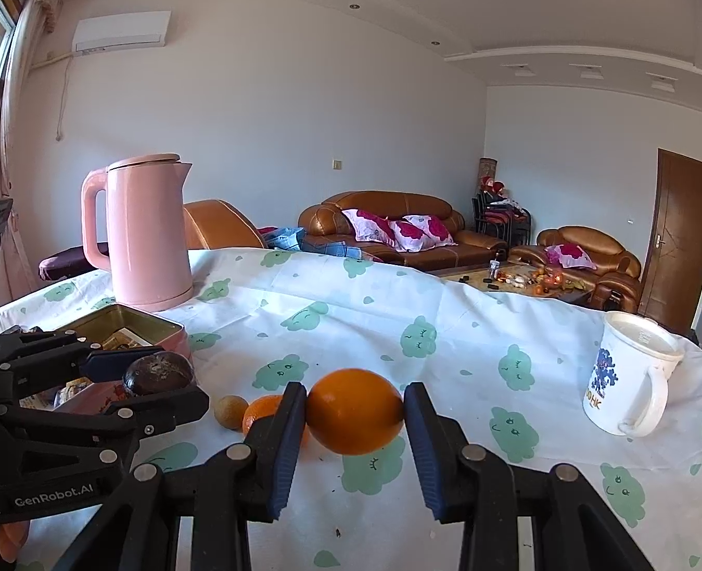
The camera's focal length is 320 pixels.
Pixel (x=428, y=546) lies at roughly 13 cm from the camera.
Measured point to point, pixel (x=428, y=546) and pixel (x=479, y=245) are 338 cm apart.
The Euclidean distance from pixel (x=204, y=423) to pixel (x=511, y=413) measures 26 cm.
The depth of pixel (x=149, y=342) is 31 cm.
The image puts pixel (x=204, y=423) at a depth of 21 cm.
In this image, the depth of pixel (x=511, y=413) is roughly 24 cm.
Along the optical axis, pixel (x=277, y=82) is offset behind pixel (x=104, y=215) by 50 cm.
